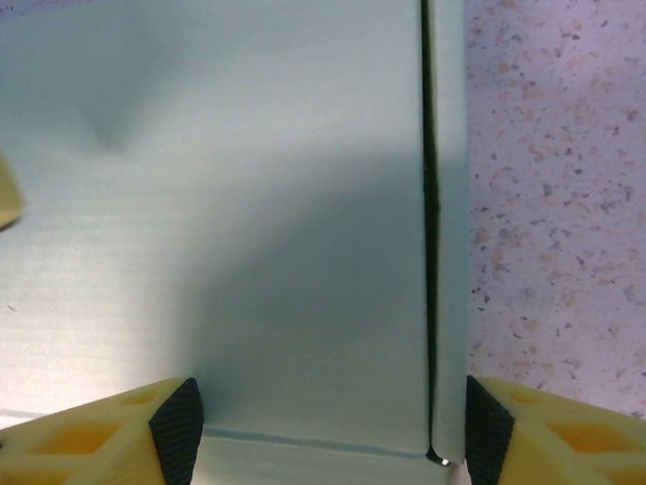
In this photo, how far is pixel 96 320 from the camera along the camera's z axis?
102mm

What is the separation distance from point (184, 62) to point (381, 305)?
0.07m

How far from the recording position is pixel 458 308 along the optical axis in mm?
80

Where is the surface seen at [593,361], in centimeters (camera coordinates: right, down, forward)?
(7.3, 3.2, 10.8)

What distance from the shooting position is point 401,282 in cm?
8.2

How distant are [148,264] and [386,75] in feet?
0.23

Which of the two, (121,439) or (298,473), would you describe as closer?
(121,439)

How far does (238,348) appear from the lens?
3.59 inches

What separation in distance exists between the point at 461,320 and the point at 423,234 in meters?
0.02

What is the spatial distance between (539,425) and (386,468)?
0.03 m

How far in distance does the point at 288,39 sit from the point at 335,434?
0.09m

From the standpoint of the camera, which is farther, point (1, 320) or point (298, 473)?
point (1, 320)

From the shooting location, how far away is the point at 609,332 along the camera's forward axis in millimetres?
107

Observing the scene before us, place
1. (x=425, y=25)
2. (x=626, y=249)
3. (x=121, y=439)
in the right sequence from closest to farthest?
(x=121, y=439) → (x=425, y=25) → (x=626, y=249)

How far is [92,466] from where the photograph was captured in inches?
2.22

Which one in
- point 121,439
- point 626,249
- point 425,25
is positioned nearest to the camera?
point 121,439

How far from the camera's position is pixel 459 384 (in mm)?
79

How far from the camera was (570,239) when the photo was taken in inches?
4.27

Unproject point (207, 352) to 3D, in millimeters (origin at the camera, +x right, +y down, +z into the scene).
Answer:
(-27, 25, 93)

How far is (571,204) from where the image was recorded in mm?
108

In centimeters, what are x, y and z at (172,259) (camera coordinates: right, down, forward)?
(-3.6, 0.4, 9.7)

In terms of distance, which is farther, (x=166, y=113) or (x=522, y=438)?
(x=166, y=113)

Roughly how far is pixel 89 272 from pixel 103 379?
27mm
